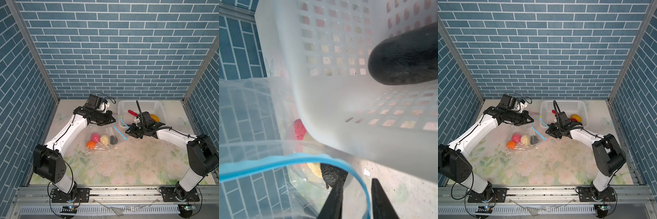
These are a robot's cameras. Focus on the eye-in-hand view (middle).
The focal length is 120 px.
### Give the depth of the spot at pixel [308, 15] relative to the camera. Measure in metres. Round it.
0.12

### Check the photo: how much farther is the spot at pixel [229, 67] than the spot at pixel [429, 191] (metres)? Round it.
0.47

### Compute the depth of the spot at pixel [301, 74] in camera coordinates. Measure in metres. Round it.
0.12

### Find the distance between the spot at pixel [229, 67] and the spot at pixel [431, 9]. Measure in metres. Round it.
0.69

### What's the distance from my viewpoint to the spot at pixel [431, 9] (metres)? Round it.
0.10

